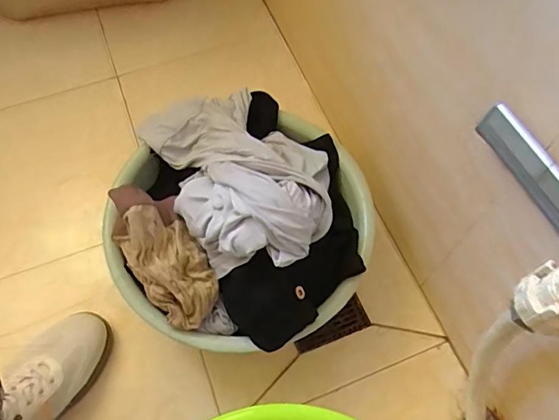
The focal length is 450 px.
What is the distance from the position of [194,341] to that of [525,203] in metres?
0.333

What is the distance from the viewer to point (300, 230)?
0.429 meters

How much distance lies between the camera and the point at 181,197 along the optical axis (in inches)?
18.96

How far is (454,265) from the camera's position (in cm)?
50.4

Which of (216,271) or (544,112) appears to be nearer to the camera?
(544,112)

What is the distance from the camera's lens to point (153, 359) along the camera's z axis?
569mm

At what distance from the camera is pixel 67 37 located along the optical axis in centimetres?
87.4

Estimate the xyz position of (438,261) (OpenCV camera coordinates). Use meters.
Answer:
(0.186, 0.060, 0.531)

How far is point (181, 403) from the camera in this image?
549 mm

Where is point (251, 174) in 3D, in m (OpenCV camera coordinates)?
(-0.027, -0.035, 0.448)

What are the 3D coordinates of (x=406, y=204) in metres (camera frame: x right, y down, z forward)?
(0.162, -0.007, 0.577)

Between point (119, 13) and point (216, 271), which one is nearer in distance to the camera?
point (216, 271)

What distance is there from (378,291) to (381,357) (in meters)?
0.085

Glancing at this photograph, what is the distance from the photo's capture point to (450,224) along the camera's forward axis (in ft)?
1.577

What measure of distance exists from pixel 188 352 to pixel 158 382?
4.9cm

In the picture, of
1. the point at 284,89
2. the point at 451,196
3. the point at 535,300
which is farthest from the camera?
the point at 284,89

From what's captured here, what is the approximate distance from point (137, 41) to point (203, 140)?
1.393 feet

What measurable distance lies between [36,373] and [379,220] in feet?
1.541

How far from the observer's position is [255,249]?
429 mm

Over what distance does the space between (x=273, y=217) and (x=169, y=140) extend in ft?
0.695

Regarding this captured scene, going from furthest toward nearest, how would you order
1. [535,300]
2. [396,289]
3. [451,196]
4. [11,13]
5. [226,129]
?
[11,13]
[396,289]
[226,129]
[451,196]
[535,300]

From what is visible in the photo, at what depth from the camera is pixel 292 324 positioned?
0.457m
